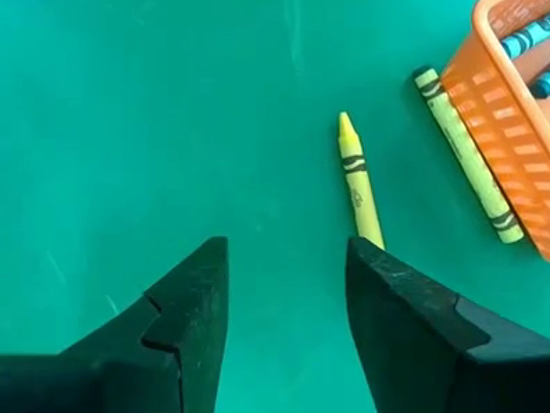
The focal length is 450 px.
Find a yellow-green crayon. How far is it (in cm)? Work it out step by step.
Pixel: (479, 175)
Opposite edges: (420, 69), (514, 241)
Size in the image = √((514 - 420)² + (241 - 69)²) = 196 px
Actual size ≈ 7.8 cm
Depth = focal length × actual size / size in the image = 450 × 7.8 / 196 = 17.9 cm
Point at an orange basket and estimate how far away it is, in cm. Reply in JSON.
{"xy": [538, 135], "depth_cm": 13.1}
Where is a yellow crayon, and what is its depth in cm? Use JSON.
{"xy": [349, 141], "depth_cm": 17.8}
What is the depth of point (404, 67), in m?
0.19
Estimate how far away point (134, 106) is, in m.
0.18
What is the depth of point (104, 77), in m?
0.18
